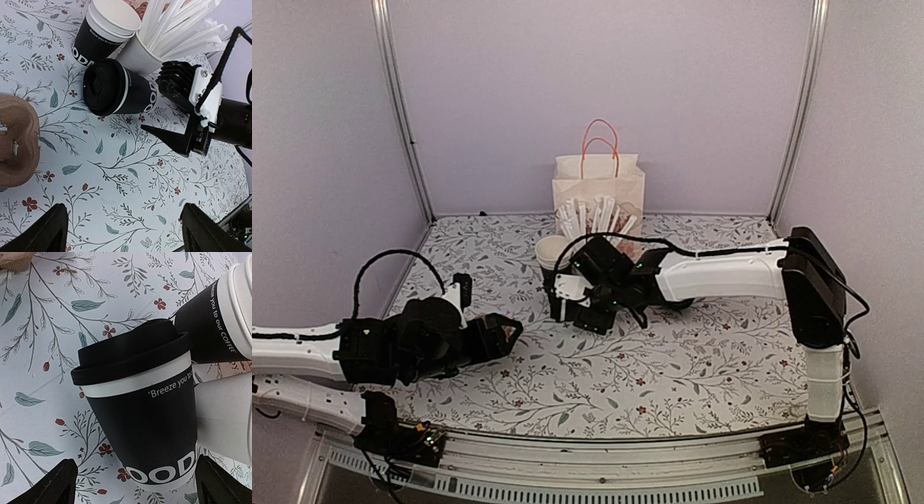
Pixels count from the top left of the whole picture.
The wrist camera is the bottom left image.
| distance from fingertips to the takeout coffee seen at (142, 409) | 1.4 in |
